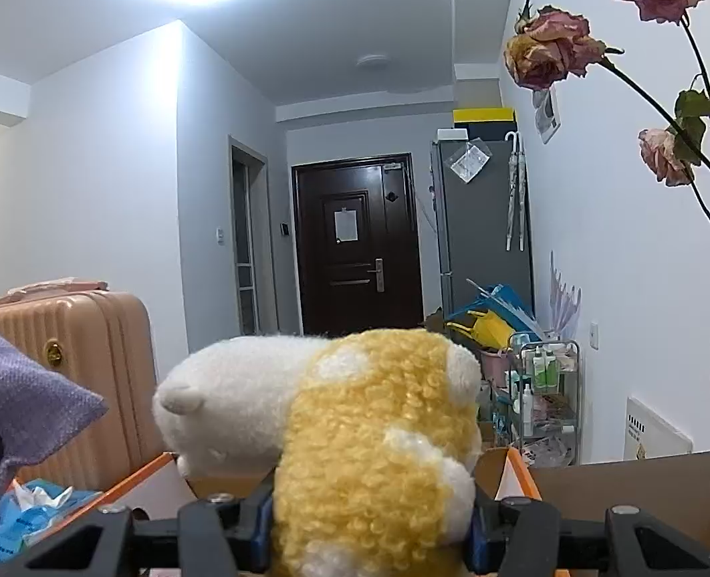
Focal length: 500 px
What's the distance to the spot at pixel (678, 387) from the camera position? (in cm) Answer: 97.6 centimetres
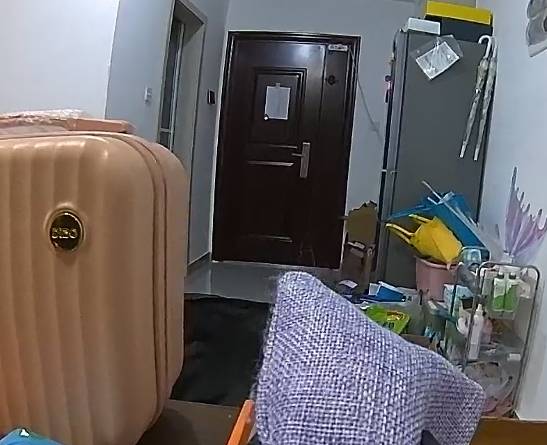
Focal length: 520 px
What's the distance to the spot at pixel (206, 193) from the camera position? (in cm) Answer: 460.4 centimetres
